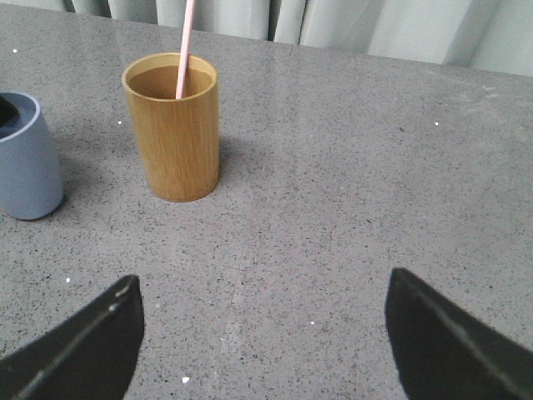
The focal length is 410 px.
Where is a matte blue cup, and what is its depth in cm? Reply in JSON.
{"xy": [30, 170], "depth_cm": 34.3}
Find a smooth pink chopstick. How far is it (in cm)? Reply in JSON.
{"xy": [186, 53], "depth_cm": 37.9}
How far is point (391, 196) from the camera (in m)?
0.46
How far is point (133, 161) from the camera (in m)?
0.47
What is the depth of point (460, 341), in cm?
7.8
